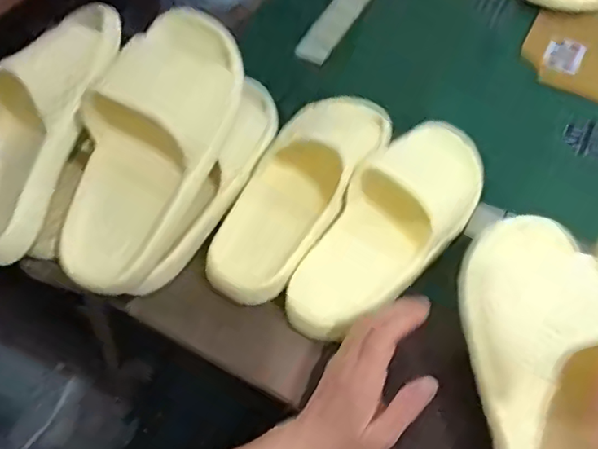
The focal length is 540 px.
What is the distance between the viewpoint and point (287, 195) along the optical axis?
20.38 inches

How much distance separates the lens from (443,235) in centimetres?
48.5

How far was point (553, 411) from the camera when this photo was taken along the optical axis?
36.7cm

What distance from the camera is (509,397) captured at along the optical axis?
1.189ft

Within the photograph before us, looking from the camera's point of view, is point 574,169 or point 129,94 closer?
point 129,94

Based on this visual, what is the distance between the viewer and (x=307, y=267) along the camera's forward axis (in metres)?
0.491

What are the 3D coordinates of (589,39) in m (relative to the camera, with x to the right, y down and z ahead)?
(0.369, -0.230, 0.672)

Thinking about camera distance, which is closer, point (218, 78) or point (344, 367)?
point (344, 367)

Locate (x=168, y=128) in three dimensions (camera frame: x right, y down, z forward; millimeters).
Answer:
(-106, -78, 489)

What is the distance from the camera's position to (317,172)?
51.0 cm

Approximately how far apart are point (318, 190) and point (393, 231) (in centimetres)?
8.0

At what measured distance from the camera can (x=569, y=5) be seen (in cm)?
68.9

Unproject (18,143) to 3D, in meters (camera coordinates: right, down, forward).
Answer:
(-0.245, -0.069, 0.530)

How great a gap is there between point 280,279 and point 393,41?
397 mm

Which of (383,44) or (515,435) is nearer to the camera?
(515,435)

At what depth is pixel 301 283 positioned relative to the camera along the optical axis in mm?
483

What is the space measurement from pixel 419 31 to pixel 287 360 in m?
0.484

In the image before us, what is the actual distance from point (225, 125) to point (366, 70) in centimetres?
29.0

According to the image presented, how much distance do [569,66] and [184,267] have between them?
1.675 feet

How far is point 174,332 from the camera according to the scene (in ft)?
1.550

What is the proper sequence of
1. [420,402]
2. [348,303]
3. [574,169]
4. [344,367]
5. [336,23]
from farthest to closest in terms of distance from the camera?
[336,23] → [574,169] → [348,303] → [344,367] → [420,402]

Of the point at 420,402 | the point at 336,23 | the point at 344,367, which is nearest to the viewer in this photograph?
the point at 420,402

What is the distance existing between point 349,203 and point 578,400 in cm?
25.8
